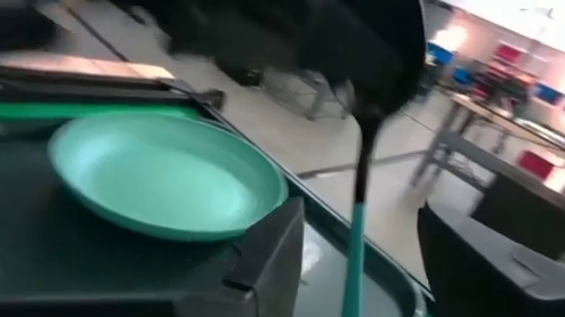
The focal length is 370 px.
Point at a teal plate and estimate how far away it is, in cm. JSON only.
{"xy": [166, 173], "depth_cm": 45.8}
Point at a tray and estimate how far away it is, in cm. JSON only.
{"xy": [15, 180], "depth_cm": 35.9}
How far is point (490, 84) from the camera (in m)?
3.686
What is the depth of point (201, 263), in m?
0.365
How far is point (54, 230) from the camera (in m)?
0.329
